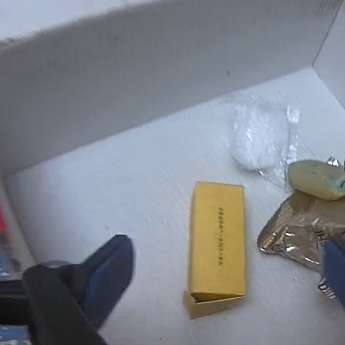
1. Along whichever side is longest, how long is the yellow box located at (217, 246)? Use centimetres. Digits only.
7.1
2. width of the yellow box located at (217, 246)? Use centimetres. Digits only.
3.2
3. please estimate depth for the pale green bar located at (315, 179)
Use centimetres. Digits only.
28.8
